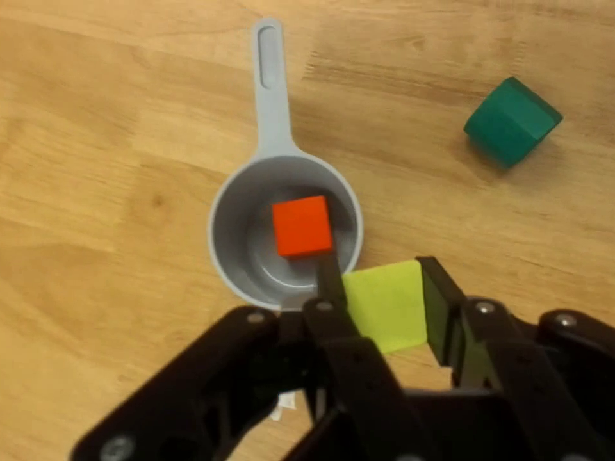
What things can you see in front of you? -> I can see a grey cup with a handle, a red block, a yellow block, a green block and a black gripper on a wooden surface.
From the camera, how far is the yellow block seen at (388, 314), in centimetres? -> The camera is 15.4 cm from the yellow block seen at (388, 314).
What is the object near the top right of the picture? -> It is a dark green block with flat sides.
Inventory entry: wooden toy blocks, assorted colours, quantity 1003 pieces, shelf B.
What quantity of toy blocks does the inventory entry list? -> 1003 pieces
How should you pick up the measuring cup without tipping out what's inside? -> Grip the handle and keep it level.
